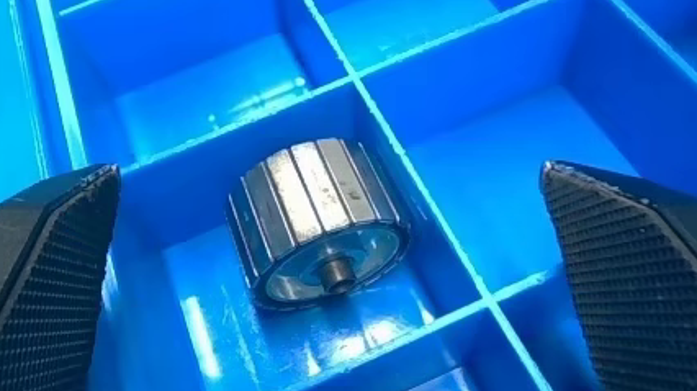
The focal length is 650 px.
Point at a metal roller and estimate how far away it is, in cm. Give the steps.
Location: (318, 218)
Edge pixels: (237, 247), (395, 194)
Span in pixels = √((395 − 237)² + (247 − 194)²) = 167 px
True span ≈ 3.2 cm
Depth = focal length × true span ÷ span in pixels = 650 × 3.2 ÷ 167 = 12.5 cm
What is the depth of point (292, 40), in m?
0.176
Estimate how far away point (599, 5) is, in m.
0.134
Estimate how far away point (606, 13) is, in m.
0.133
